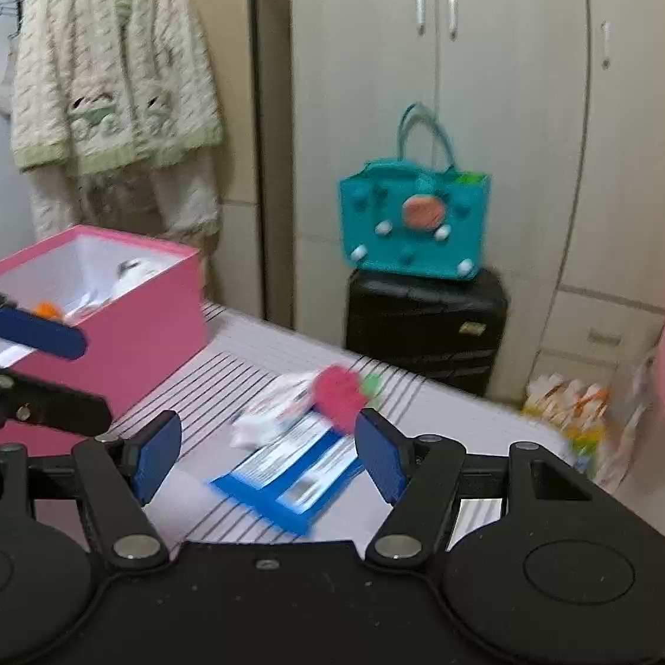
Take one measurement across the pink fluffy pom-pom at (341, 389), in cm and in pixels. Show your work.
Real span ≈ 4.4 cm
Opposite edges: (327, 419), (351, 370)
Apparent span = √((351 − 327)² + (419 − 370)²) = 55 px
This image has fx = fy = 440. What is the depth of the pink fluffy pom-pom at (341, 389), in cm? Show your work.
Distance = focal length × real span ÷ apparent span = 440 × 4.4 ÷ 55 = 35.2 cm
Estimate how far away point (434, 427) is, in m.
0.366
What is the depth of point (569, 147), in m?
0.749
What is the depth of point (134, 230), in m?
1.545
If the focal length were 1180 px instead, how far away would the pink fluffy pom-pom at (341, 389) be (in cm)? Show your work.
Distance = focal length × real span ÷ apparent span = 1180 × 4.4 ÷ 55 = 94.4 cm
